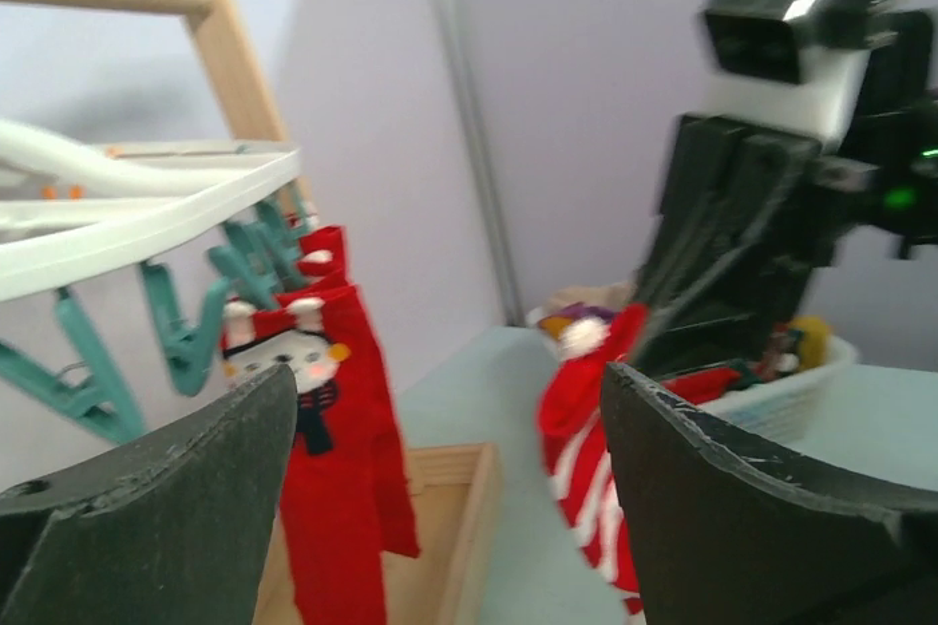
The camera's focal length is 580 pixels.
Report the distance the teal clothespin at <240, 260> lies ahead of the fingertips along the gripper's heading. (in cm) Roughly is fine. 12 cm
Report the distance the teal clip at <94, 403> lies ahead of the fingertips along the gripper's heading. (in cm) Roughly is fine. 2 cm
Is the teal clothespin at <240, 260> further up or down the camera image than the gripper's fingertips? Up
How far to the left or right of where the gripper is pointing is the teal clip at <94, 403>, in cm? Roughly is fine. Left 12 cm
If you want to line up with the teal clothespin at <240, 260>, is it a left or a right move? Left
